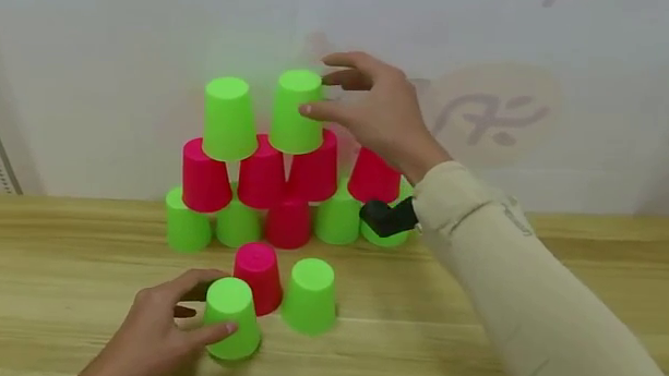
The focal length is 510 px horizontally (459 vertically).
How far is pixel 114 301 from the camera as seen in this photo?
0.56m

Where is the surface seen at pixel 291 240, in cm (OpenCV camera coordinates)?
(-5.6, 7.5, 67.2)

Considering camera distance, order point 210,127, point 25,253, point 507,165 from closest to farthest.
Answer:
point 210,127
point 25,253
point 507,165

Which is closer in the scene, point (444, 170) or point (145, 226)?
point (444, 170)

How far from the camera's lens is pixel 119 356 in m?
0.41

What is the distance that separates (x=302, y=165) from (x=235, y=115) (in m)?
0.13

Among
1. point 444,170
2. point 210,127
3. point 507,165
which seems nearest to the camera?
point 444,170

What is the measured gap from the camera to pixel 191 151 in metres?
0.54

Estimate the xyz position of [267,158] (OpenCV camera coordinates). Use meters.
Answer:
(-0.073, -0.037, 0.567)

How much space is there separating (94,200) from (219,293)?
317mm

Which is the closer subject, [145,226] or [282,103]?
[282,103]

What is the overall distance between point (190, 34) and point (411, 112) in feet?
0.75

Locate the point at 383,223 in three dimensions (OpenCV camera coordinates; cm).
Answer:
(3.9, 3.2, 45.1)

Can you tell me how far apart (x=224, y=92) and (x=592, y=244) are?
1.681 ft

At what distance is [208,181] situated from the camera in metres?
0.57

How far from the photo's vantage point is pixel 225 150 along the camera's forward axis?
0.54 metres

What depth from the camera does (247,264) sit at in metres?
0.54

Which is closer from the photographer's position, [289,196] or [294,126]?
[294,126]

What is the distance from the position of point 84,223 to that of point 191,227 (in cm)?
15.9

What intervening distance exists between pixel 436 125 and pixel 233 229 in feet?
0.93

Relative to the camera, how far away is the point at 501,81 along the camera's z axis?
629 mm

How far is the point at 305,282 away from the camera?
52.9 cm

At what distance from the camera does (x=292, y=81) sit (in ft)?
1.69
